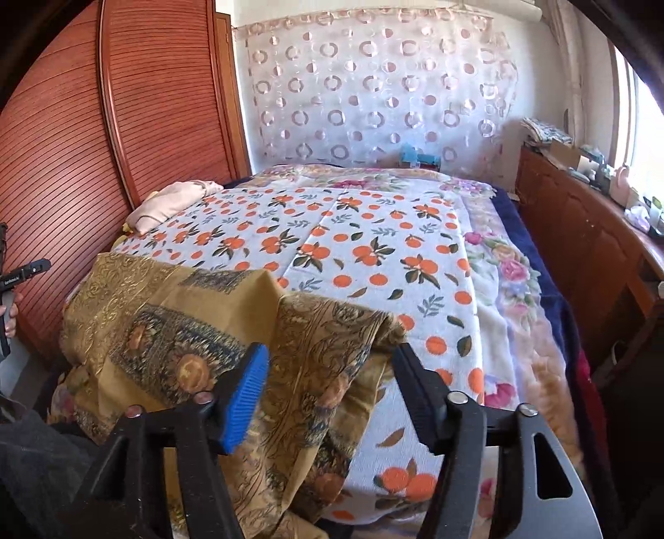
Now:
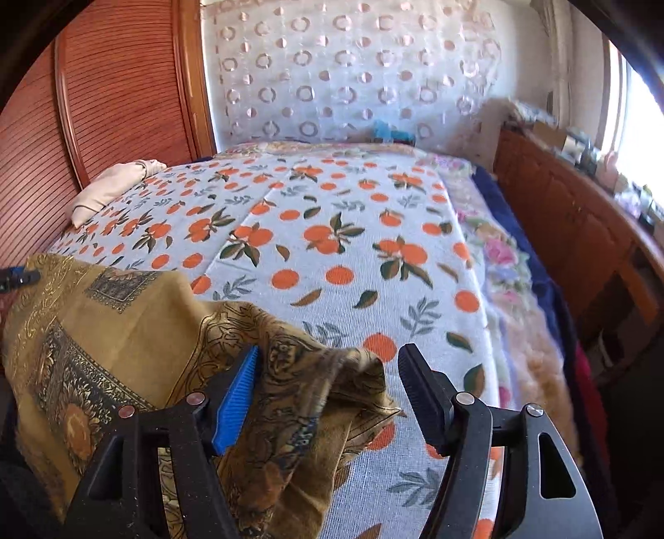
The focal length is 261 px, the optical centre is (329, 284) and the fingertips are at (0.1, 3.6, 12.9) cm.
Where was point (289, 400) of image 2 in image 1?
[355, 335]
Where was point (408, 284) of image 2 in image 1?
[424, 286]
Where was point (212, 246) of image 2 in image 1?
[285, 257]
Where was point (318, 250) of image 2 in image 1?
[363, 263]
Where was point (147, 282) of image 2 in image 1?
[244, 275]
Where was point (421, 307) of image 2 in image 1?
[431, 300]
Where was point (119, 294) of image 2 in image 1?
[221, 282]
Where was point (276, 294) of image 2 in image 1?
[337, 290]
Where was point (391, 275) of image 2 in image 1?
[412, 280]
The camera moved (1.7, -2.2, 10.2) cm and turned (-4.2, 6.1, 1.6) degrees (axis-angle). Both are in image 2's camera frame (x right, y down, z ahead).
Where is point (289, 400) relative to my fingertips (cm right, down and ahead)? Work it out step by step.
In image 1: (355, 335)
Lens distortion: too large to triangulate
Depth by eye ≈ 9.8 cm
Right of the camera ≈ -1.6 cm
Down from the camera ≈ 4.8 cm
Offset = (right, down, depth) - fingertips = (-1.6, 4.8, 9.8) - (0.1, 3.6, 12.9) = (-1.7, 1.2, -3.1) cm
Would closing now pinch that exact spot? maybe
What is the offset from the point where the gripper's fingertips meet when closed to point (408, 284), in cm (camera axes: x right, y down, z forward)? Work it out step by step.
In image 1: (424, 286)
Lens distortion: small
Without the rotation = (424, 286) rotated by (4.2, -6.1, -1.6) degrees = (394, 265)
Shift in y = 265 - 284 = -19 px
Pixels from centre = 265 - 284 = -19 px
Depth = (focal length * move down - pixels from centre * move ahead) / shift = (261 * (-2.2) - (-19) * 10.2) / (-19) = (-574.2 - (-193.8)) / (-19) = -380.4 / (-19) = 20.0 cm
Right of the camera ≈ 6.3 cm
Down from the camera ≈ 0.0 cm
Offset = (right, down, depth) - fingertips = (6.3, 0.0, 20.0) - (0.1, 3.6, 12.9) = (6.2, -3.6, 7.1) cm
Would closing now pinch that exact spot? no
